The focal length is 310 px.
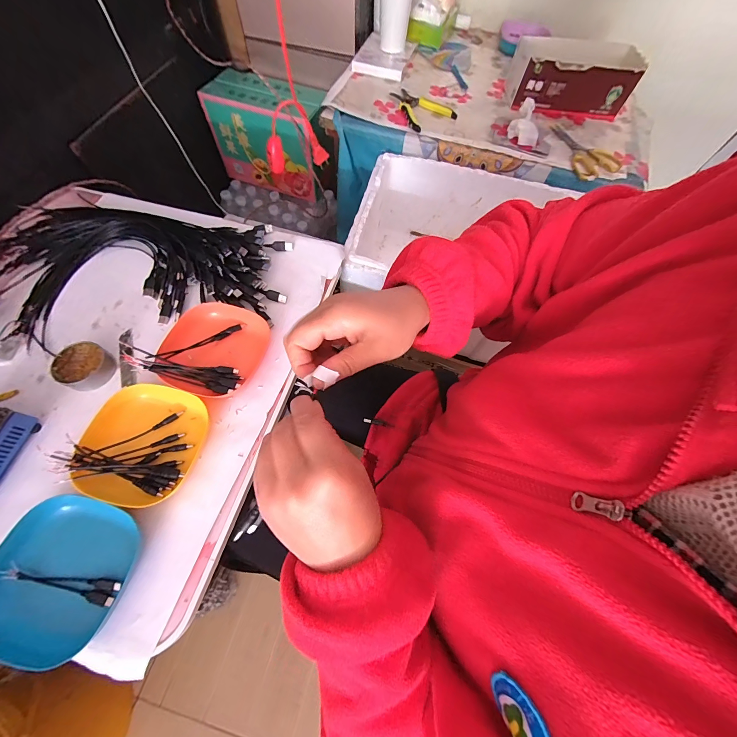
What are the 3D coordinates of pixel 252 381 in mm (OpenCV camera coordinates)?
(-163, 19, 440)

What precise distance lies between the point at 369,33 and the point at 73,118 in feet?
2.400

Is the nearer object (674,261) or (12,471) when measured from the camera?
(674,261)

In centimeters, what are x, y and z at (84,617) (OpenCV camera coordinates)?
(-28.8, 25.3, 31.6)

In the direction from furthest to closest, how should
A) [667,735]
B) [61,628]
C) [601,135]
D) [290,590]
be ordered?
[601,135] → [61,628] → [290,590] → [667,735]

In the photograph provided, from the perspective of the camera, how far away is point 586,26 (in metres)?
0.914

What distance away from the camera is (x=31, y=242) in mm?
514

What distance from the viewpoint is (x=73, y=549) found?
0.348 meters

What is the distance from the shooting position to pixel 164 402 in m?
0.418

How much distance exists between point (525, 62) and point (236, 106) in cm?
70.6

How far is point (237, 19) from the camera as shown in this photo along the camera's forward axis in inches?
32.39

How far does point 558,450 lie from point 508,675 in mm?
126

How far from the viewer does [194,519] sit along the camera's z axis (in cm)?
36.6

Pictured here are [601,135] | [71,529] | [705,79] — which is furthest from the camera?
[705,79]

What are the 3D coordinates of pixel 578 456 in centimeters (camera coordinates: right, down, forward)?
(12.5, 5.3, 18.6)

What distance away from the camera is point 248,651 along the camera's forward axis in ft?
2.532

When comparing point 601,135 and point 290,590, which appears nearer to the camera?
point 290,590

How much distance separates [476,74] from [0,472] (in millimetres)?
1212

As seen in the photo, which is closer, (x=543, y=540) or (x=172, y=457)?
(x=543, y=540)

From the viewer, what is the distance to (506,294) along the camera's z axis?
323 millimetres

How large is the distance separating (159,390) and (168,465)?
0.104 metres

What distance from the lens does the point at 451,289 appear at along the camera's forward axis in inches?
10.56

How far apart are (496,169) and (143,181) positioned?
2.640 ft
